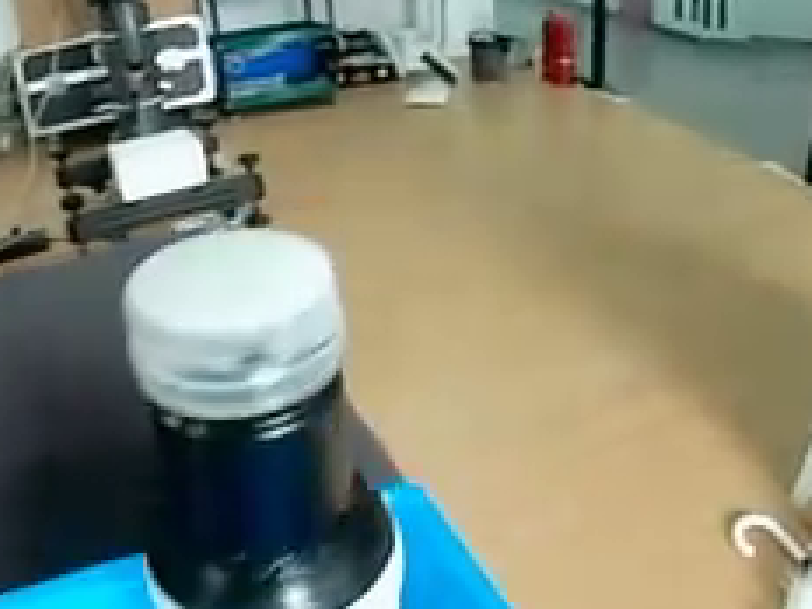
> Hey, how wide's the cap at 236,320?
around 3.9 cm
